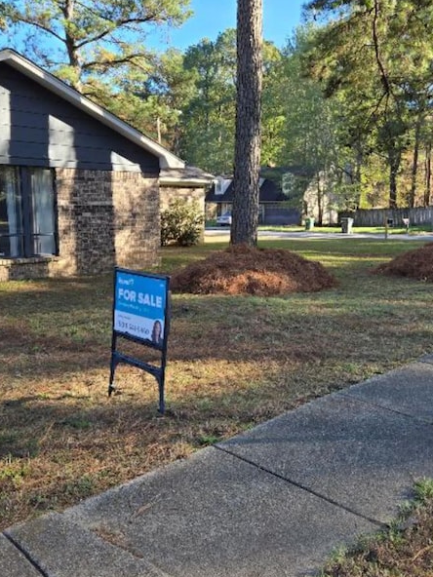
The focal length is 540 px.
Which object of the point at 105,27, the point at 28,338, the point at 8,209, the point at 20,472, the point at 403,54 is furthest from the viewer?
the point at 105,27

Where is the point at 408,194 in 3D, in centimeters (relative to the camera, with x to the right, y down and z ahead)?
(1767, -867, 4918)

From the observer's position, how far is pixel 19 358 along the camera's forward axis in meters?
5.28

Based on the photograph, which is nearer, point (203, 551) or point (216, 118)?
point (203, 551)

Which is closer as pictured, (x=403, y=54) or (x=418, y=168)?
(x=403, y=54)

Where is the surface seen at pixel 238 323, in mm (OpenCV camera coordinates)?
(274, 426, 6619)

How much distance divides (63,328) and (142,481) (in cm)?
391

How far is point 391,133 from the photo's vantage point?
17.9 meters

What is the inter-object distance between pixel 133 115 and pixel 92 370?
19447 millimetres

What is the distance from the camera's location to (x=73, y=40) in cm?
2054

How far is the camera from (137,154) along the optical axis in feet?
41.6

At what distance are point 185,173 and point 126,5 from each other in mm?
7002

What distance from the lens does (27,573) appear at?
85.9 inches

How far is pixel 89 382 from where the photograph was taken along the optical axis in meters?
4.54

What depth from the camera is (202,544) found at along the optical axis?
7.66 ft

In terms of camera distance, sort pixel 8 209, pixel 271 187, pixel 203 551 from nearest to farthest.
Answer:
pixel 203 551 → pixel 8 209 → pixel 271 187

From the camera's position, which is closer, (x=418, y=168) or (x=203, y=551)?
(x=203, y=551)

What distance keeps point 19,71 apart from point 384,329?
27.4 ft

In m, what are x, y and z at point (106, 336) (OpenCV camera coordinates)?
(-1.22, 0.54, 6.08)

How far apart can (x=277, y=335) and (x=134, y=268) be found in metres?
7.30

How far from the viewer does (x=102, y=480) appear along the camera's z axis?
2.94m

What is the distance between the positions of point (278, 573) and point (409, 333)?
14.6 ft

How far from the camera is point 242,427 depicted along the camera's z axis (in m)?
3.58
